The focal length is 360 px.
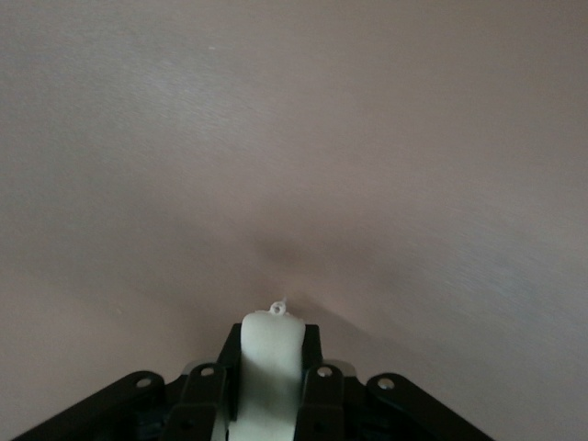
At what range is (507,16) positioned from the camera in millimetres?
162

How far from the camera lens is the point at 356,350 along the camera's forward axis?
0.612 ft

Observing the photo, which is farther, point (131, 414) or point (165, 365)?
point (165, 365)

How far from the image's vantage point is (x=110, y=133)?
0.177 m

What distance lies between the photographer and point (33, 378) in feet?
0.647

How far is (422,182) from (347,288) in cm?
6.4

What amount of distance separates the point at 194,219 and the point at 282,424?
10.3 centimetres

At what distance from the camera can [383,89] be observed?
16.8 centimetres

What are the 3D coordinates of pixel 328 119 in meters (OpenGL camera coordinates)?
(0.015, 0.050, -0.171)

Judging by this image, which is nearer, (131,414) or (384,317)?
(131,414)

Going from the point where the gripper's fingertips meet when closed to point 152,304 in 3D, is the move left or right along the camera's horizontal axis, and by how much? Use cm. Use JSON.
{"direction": "left", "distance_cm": 6.6}

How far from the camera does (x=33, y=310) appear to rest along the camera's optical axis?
0.192m

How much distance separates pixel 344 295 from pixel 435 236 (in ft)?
0.177

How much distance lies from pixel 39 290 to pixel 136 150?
0.094 meters

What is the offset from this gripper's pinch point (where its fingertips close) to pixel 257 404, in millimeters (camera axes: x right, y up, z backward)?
(-4, -2, 38)

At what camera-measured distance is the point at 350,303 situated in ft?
0.601

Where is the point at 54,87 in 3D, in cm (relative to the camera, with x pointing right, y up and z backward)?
(-12.0, 6.8, -17.5)

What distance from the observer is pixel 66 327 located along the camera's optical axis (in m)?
0.192

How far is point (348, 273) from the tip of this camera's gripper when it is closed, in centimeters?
5.5

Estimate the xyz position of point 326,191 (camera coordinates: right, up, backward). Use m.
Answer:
(0.015, 0.016, -0.176)

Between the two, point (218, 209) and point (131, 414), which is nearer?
point (131, 414)

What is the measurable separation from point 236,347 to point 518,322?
14.4cm

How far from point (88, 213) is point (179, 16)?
0.354ft

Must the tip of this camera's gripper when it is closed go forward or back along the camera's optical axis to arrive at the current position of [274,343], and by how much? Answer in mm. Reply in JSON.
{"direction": "back", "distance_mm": 32}

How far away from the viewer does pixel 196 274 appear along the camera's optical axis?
0.606ft

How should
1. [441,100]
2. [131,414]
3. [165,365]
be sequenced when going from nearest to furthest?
[131,414], [441,100], [165,365]

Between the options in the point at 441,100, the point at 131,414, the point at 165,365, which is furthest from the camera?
the point at 165,365
